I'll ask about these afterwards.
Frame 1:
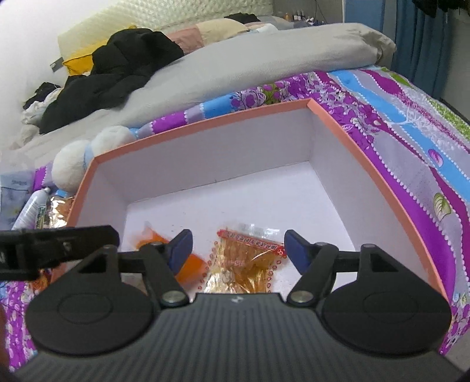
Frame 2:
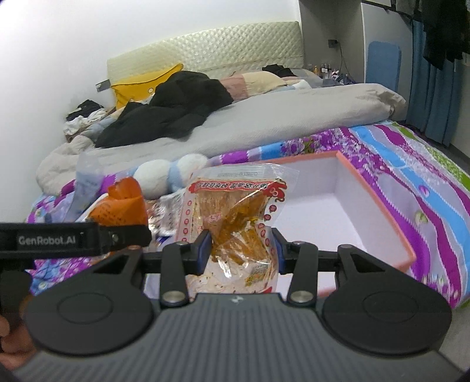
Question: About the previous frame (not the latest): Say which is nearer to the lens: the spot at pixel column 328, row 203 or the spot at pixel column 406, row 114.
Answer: spot at pixel column 328, row 203

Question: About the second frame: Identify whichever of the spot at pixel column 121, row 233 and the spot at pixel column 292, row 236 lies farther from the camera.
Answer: spot at pixel column 292, row 236

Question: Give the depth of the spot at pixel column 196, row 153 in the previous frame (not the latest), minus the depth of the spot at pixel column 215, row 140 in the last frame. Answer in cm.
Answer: -39.5

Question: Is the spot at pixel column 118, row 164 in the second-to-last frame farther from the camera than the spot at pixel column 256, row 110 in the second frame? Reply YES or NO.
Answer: NO

